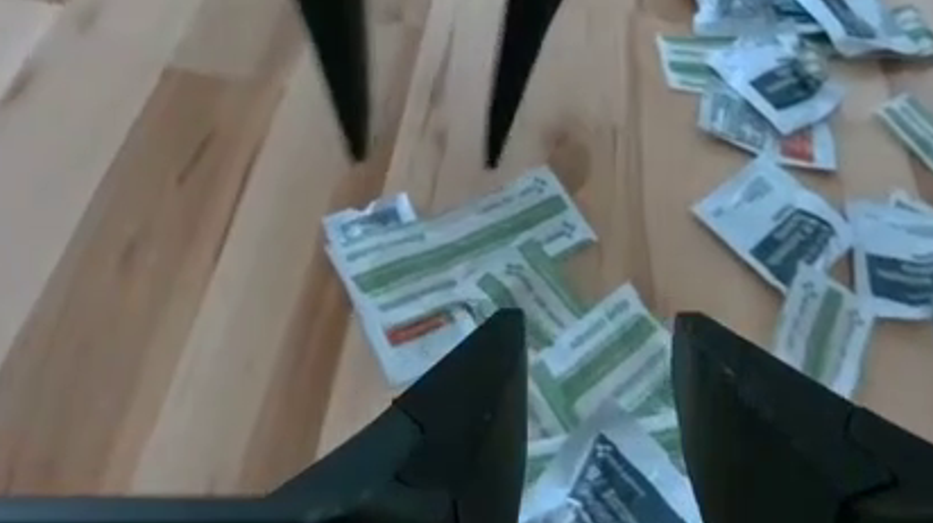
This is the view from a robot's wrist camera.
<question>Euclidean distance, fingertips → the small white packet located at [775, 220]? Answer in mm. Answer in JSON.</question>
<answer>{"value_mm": 193}</answer>
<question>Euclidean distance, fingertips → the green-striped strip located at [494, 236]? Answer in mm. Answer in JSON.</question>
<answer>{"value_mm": 146}</answer>
